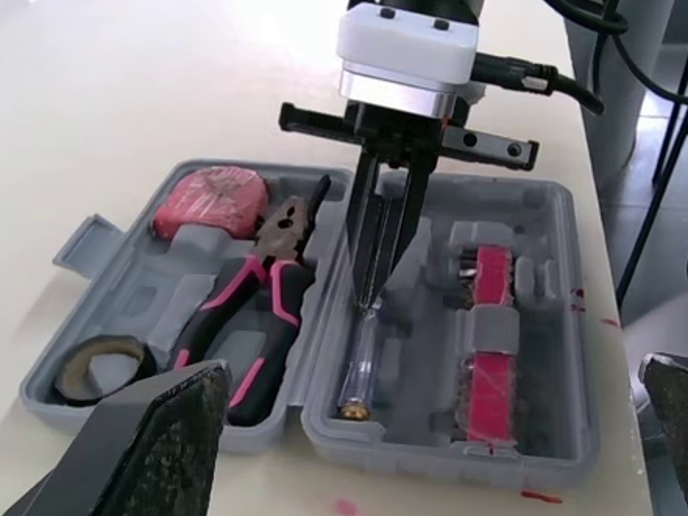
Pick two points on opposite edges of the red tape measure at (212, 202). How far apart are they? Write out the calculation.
True size ≈ 5.8 cm
Endpoints: (161, 204), (267, 201)
Size in the image = √((267 - 161)² + (204 - 201)²) = 106 px
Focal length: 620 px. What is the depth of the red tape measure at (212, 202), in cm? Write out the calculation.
Distance from the camera = focal length × true size / size in the image = 620 × 5.8 / 106 = 33.9 cm
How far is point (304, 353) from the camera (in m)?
0.265
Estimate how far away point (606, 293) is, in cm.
32.1
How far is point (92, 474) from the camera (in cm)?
6.3
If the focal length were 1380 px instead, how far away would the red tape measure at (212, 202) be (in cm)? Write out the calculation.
Distance from the camera = focal length × true size / size in the image = 1380 × 5.8 / 106 = 75.5 cm
